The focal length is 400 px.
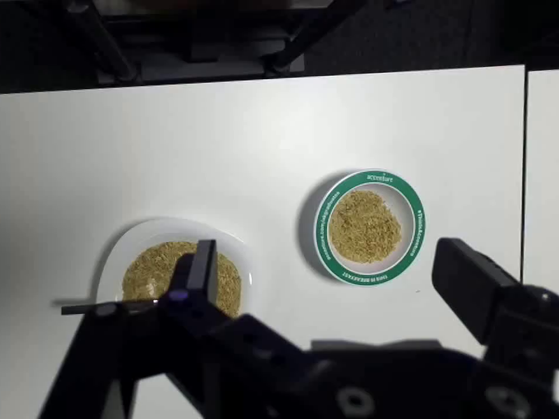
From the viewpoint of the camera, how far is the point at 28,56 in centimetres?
113.0

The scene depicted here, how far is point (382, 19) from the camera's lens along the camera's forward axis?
1379 millimetres

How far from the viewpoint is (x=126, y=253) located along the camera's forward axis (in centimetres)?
50.1

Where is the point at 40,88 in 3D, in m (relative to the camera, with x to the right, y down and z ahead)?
(-0.722, -0.368, 1.149)

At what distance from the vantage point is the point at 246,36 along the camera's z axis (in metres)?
1.17

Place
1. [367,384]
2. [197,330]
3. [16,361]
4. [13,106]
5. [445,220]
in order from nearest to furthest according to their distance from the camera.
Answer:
[367,384], [197,330], [13,106], [16,361], [445,220]

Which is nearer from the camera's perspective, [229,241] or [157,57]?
[229,241]

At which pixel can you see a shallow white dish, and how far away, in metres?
[112,267], 0.496 metres

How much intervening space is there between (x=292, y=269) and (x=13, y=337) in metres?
0.39

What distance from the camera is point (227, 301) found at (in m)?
0.55

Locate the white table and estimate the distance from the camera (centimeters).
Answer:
[229,145], 54.6 centimeters

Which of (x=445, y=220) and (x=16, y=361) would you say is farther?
(x=445, y=220)

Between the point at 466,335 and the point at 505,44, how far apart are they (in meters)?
1.24

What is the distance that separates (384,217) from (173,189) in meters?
0.31

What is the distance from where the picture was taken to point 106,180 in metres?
0.51

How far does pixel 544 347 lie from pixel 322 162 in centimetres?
49.8

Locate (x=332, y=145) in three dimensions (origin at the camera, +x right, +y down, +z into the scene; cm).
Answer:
(7.6, -9.3, 58.2)

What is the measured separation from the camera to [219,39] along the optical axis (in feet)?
3.31

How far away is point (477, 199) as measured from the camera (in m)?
0.65
